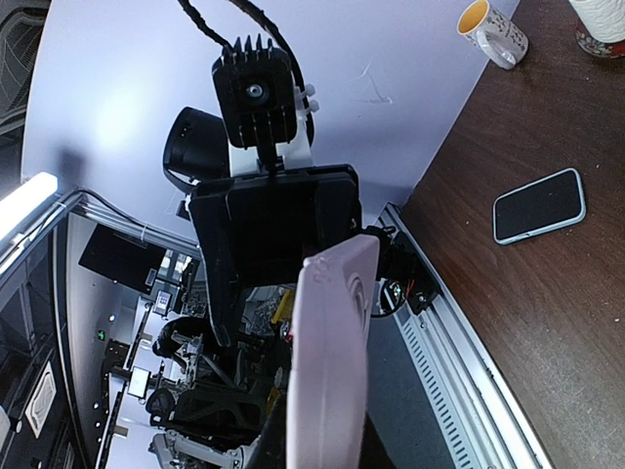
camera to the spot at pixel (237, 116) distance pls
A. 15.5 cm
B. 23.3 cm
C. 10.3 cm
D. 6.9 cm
A.

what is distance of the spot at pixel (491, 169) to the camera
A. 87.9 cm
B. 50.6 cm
B.

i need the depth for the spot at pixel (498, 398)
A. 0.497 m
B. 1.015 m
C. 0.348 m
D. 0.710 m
C.

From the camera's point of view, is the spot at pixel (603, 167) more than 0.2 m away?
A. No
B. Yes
B.

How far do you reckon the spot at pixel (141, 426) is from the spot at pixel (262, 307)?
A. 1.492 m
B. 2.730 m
B.

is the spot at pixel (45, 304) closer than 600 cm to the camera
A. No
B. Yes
B.

